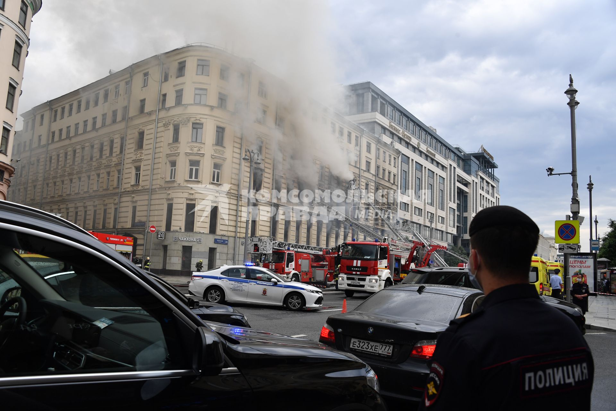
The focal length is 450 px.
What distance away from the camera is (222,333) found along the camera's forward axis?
2467mm

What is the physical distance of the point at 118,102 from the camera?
3641 cm

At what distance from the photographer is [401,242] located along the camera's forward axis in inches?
1019

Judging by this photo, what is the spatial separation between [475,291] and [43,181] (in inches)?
1772

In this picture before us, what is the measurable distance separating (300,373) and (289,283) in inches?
464

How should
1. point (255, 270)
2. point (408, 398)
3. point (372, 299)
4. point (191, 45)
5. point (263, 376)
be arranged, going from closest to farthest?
point (263, 376) < point (408, 398) < point (372, 299) < point (255, 270) < point (191, 45)

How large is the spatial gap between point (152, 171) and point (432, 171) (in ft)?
168

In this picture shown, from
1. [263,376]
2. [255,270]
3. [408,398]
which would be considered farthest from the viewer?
[255,270]

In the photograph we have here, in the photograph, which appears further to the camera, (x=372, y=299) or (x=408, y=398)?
(x=372, y=299)

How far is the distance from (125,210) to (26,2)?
15.6 m

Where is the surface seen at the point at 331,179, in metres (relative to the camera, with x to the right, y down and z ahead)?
(2.25, -2.53, 43.38)

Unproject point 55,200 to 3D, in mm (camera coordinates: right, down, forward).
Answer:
(-22763, -478, 40438)

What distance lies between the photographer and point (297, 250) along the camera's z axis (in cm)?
2727

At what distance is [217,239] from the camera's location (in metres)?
33.3

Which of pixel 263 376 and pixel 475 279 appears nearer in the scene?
pixel 475 279

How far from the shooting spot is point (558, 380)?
133cm

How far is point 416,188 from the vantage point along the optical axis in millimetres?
67812

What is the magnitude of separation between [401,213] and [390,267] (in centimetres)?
4008

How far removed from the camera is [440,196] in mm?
76438

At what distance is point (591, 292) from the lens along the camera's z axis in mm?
17609

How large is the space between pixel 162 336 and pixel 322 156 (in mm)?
39355

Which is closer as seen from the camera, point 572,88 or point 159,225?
point 572,88

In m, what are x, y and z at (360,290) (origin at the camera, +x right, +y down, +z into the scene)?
(2.43, 3.91, 20.64)
